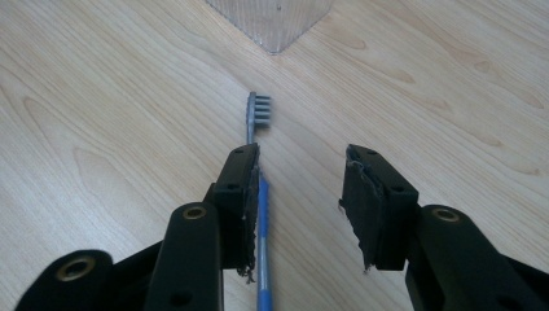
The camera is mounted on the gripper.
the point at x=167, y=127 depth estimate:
207 millimeters
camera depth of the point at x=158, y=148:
202 millimeters
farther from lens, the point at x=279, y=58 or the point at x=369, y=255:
the point at x=279, y=58
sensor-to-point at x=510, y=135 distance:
227 millimeters
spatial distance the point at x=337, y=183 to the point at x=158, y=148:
131 millimeters
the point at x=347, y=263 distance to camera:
186 millimeters
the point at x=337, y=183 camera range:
203 millimeters
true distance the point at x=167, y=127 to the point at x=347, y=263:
159 millimeters
